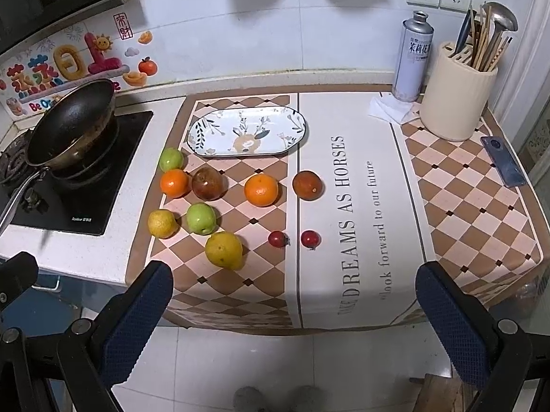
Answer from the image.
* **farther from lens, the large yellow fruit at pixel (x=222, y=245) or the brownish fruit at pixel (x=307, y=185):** The brownish fruit.
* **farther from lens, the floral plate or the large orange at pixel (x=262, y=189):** The floral plate.
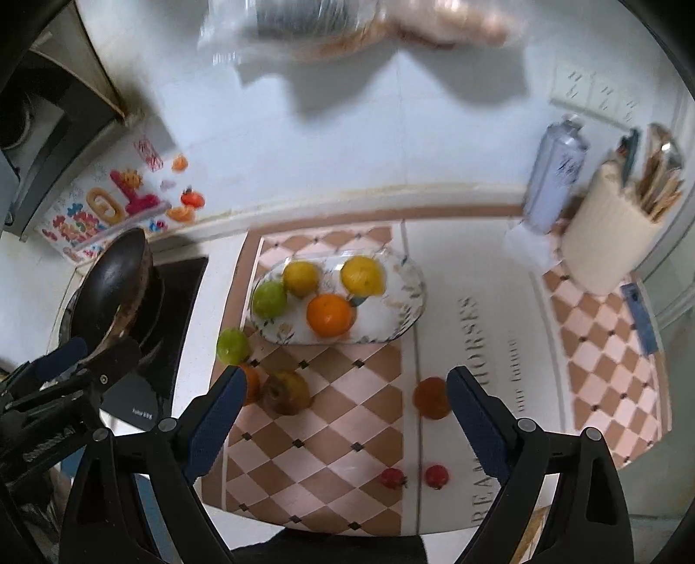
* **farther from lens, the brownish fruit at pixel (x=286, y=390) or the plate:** The plate.
